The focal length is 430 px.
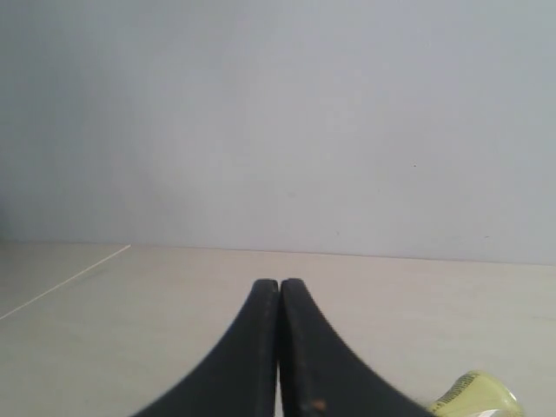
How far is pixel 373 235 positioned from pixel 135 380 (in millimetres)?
444

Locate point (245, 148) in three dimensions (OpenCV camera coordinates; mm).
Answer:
(-60, -83, 822)

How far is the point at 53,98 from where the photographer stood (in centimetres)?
102.6

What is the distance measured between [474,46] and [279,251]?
0.51 metres

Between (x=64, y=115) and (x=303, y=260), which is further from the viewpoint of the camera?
(x=64, y=115)

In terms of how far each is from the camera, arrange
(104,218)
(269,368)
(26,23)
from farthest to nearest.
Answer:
(104,218) > (26,23) > (269,368)

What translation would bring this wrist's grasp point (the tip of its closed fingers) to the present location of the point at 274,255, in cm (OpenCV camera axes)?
(-0.7, 9.6, 75.2)

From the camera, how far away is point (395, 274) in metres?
0.71

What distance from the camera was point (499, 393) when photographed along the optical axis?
36.2 centimetres

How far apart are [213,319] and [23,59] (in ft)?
2.58

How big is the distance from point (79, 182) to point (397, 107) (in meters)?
0.84

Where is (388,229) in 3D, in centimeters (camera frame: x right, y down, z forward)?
(19.5, 6.5, 74.8)

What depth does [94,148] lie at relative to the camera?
3.385ft

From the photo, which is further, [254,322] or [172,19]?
[172,19]

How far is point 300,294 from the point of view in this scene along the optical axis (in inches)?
4.16

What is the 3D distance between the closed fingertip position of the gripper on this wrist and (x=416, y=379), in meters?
0.43

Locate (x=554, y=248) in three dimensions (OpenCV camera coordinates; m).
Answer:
(0.405, 0.081, 0.630)

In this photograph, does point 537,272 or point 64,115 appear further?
point 64,115

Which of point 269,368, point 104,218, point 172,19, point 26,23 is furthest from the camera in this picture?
point 104,218

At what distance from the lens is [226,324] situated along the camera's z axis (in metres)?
0.67

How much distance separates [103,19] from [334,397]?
0.94 meters

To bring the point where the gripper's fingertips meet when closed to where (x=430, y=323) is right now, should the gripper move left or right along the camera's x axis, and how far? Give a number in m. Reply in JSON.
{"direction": "right", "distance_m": 0.202}

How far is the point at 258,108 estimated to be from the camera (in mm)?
771

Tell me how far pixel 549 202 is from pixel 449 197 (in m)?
0.13

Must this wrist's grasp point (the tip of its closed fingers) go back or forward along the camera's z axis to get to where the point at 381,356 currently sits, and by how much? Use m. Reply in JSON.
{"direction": "forward", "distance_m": 0.410}

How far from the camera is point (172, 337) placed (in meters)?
0.66

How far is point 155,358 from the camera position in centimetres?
62.0
